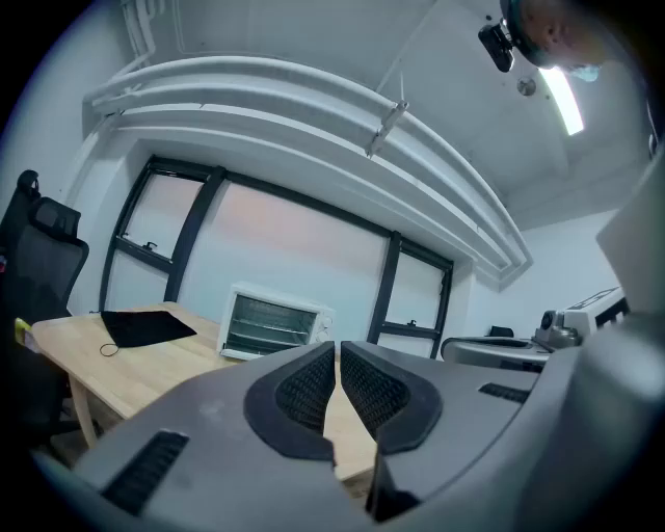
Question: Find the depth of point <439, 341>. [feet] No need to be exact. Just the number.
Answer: 5

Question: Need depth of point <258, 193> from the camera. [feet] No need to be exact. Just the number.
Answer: 4

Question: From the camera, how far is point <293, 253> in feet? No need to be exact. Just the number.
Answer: 4

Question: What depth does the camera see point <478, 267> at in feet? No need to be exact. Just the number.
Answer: 5

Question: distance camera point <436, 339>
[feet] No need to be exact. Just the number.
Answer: 5

